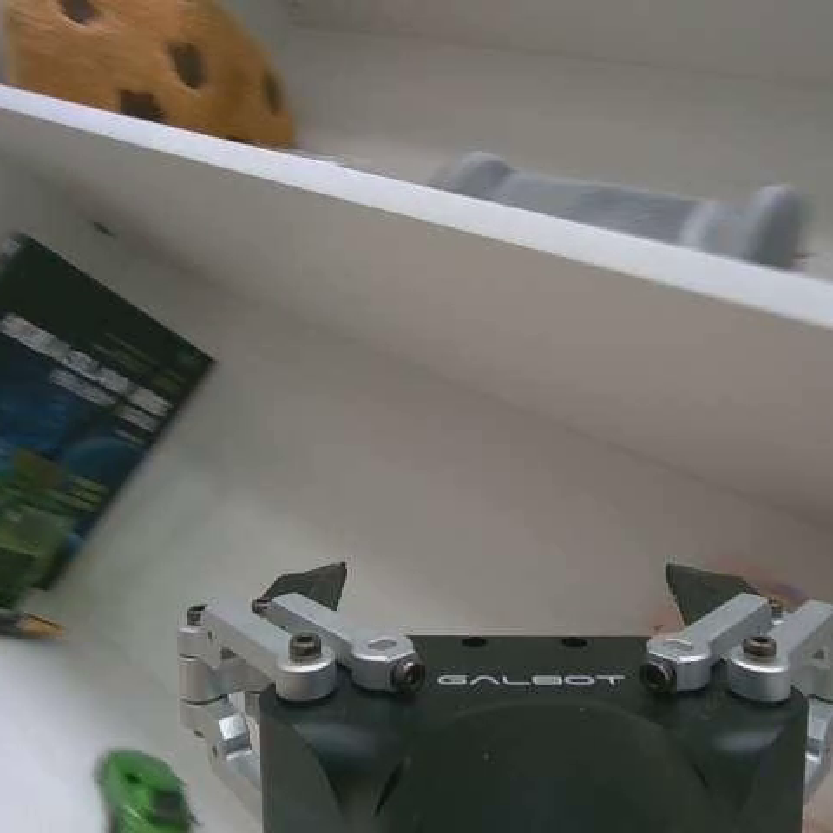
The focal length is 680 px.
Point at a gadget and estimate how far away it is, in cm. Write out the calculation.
Position in the image: (141, 790)
Edges: (98, 790), (184, 790)
Apparent size = 184 - 98 = 86 px
True size ~ 4.6 cm
Depth = focal length * true size / apparent size = 680 * 4.6 / 86 = 36.4 cm
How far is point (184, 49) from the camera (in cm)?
59.4
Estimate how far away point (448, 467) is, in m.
0.532
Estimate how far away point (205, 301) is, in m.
0.692
